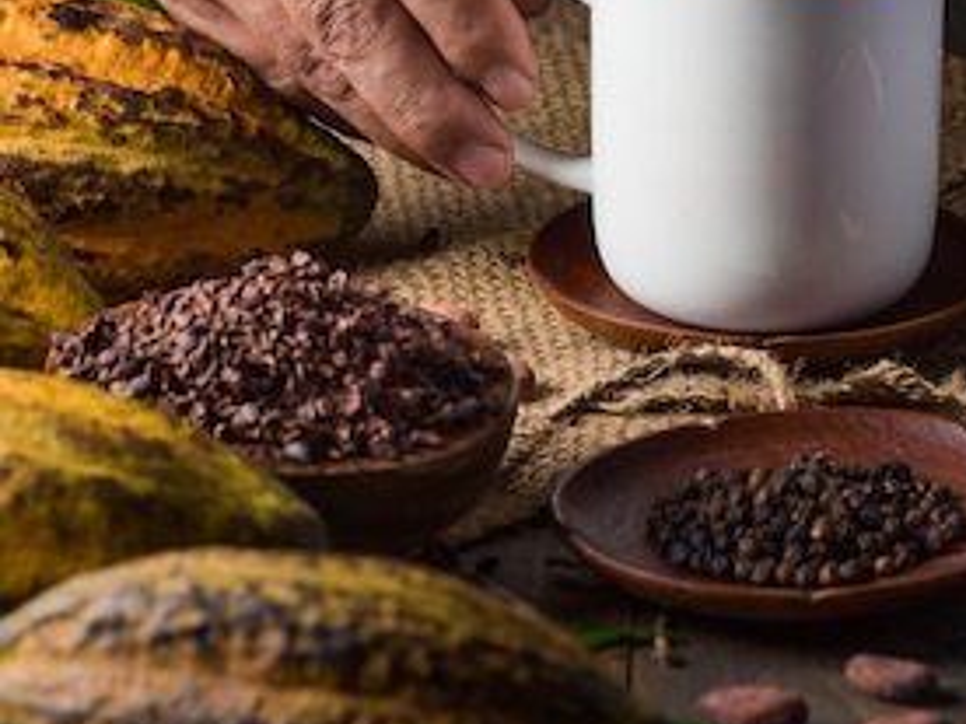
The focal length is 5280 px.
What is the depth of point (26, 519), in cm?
110.5
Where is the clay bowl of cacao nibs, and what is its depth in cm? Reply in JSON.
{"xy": [320, 389], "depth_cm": 122.7}
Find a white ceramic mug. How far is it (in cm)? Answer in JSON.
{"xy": [757, 106], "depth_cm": 133.5}
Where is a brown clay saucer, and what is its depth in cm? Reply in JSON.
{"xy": [775, 442], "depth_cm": 128.4}
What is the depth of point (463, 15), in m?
1.385
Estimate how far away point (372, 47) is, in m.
1.394
